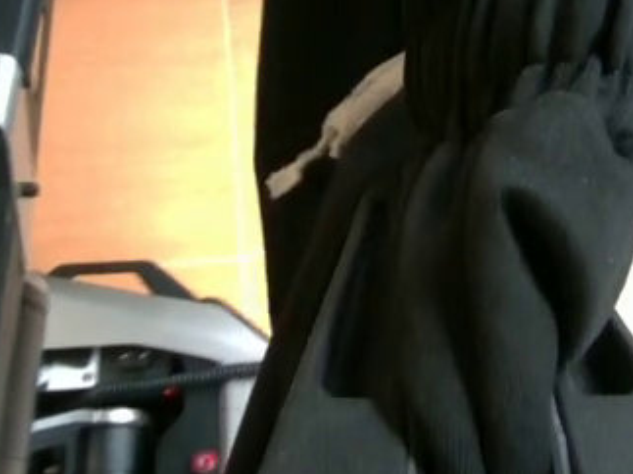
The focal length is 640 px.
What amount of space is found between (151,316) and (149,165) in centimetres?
44.9

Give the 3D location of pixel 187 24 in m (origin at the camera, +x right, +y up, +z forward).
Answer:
(-0.282, 0.469, 1.431)

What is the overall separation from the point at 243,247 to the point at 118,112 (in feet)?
1.33

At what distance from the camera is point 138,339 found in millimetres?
903

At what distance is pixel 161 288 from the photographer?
3.202 feet

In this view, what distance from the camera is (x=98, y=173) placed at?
126.8 cm

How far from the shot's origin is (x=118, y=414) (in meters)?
0.89

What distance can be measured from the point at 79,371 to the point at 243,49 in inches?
30.80

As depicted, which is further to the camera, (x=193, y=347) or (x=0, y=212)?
(x=193, y=347)

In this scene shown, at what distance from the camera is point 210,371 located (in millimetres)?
857

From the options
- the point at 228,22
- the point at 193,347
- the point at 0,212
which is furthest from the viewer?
the point at 228,22

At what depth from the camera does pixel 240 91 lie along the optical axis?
4.423 feet

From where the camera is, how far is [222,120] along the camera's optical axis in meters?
1.31

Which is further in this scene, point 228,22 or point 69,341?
point 228,22

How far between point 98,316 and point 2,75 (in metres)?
0.55

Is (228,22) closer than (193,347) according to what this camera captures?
No

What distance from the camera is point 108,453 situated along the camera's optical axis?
869 millimetres

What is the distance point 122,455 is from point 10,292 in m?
0.54

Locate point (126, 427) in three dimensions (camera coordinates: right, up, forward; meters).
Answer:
(-0.252, -0.257, 0.887)

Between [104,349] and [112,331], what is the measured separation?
0.110 feet

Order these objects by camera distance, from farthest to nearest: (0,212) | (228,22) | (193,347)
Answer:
(228,22) → (193,347) → (0,212)

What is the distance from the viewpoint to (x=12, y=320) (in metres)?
0.41

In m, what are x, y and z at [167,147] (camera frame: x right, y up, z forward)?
(-0.290, 0.176, 1.289)
